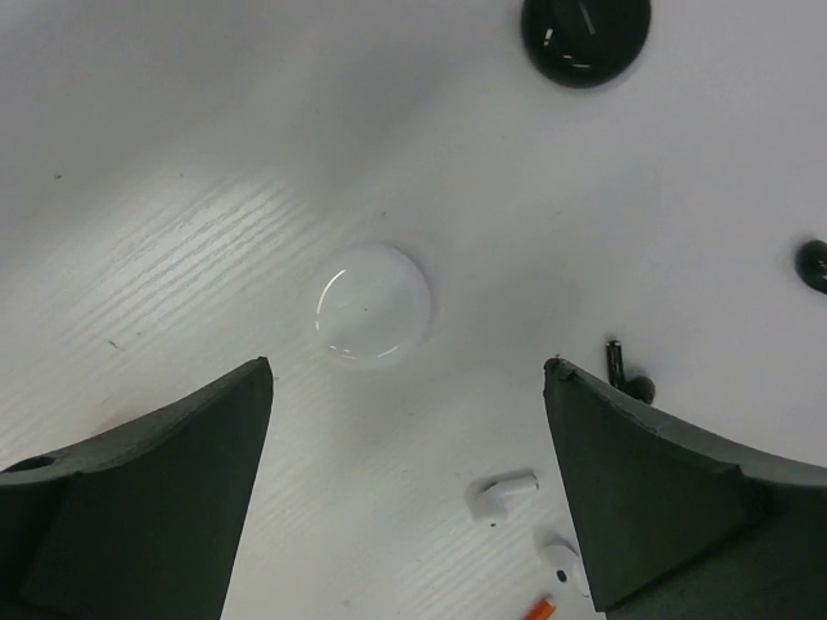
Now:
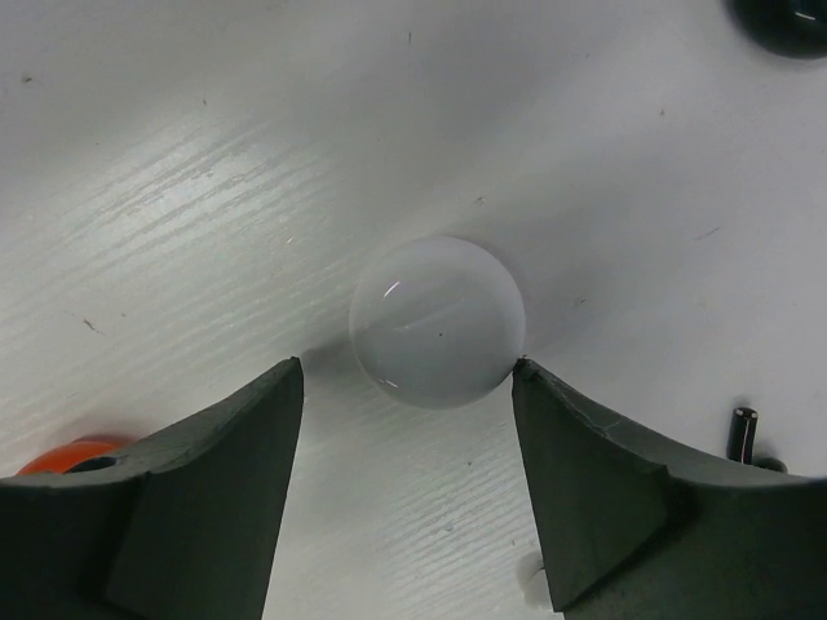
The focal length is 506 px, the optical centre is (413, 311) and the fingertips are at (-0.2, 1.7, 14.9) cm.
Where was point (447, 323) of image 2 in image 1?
[370, 299]
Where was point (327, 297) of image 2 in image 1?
[284, 300]
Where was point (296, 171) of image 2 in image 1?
[251, 212]
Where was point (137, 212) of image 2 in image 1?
[141, 257]
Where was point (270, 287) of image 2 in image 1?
[243, 299]
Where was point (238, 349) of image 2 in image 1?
[224, 349]
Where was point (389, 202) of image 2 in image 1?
[319, 224]
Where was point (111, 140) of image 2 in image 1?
[118, 209]
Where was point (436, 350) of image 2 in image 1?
[367, 323]
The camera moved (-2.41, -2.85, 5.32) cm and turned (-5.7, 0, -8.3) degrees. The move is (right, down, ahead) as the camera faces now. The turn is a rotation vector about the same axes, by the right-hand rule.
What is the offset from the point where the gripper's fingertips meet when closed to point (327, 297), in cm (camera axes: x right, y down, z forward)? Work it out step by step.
Same point in image 1: (284, 300)
Lens distortion: small
Corrected for the turn = (284, 300) rotated by (5.7, 0, 8.3) degrees = (289, 231)
Disparity in y = 231 - 297 = -66 px
Pixels from centre = 231 - 311 = -80 px
Depth = (focal length * move down - pixels from centre * move ahead) / disparity = (506 * (-2.85) - (-80) * 5.32) / (-66) = (-1442.1 - (-425.6)) / (-66) = -1016.5 / (-66) = 15.4 cm
Right of the camera = (x - centre x) * depth / focal length = (327 - 413) * 15.4 / 506 = -2.6 cm
Down from the camera = (y - centre y) * depth / focal length = (297 - 311) * 15.4 / 506 = -0.4 cm
From the fingertips = (right, down, depth) - fingertips = (-2.6, -0.4, 15.4) - (-0.2, 1.7, 14.9) = (-2.4, -2.1, 0.5) cm
Between the fingers? no
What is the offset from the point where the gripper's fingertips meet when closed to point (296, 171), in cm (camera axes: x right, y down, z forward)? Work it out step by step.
Same point in image 1: (251, 212)
Lens distortion: small
Corrected for the turn = (251, 212) rotated by (5.7, 0, 8.3) degrees = (267, 135)
Disparity in y = 135 - 171 = -36 px
Pixels from centre = 135 - 311 = -176 px
Depth = (focal length * move down - pixels from centre * move ahead) / disparity = (506 * (-2.85) - (-176) * 5.32) / (-36) = (-1442.1 - (-936.32)) / (-36) = -505.78 / (-36) = 14.0 cm
Right of the camera = (x - centre x) * depth / focal length = (296 - 413) * 14.0 / 506 = -3.2 cm
Down from the camera = (y - centre y) * depth / focal length = (171 - 311) * 14.0 / 506 = -3.9 cm
From the fingertips = (right, down, depth) - fingertips = (-3.2, -3.9, 14.0) - (-0.2, 1.7, 14.9) = (-3.0, -5.6, -0.9) cm
Between the fingers? no
